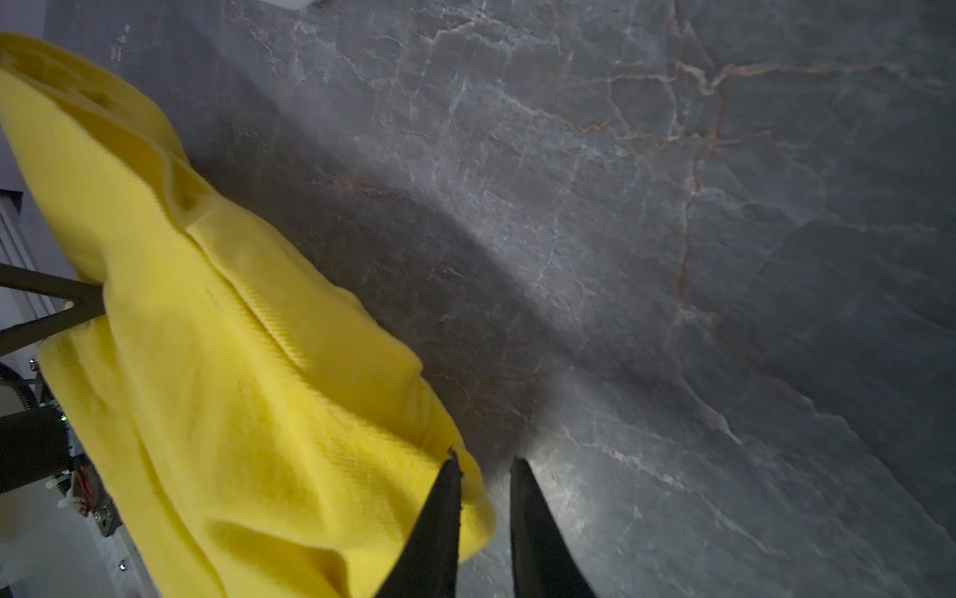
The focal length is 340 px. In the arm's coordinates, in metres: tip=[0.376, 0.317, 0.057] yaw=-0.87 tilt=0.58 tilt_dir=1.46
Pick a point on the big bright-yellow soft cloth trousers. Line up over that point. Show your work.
Big bright-yellow soft cloth trousers: pixel (264, 424)
Spot straight below the gripper: (525, 422)
Offset right in the picture ≈ -0.093 m
Offset up in the picture ≈ 0.000 m
Picture right, in the arm's axes = (cos(yaw), sin(yaw)) = (cos(-0.87), sin(-0.87)) = (0.645, -0.764)
Picture up, in the arm's axes = (-sin(yaw), cos(yaw)) = (0.764, 0.645)
Move = offset right × picture right + offset up × picture up = -0.093 × (0.645, -0.764) + 0.000 × (0.764, 0.645) = (-0.060, 0.071) m
Target = tip + move = (0.376, 0.317) + (-0.060, 0.071) = (0.316, 0.388) m
Distance to move = √((-0.060)² + 0.071²) = 0.093 m
Lined up already (within 0.02 m)? 0.093 ≥ 0.02, so no
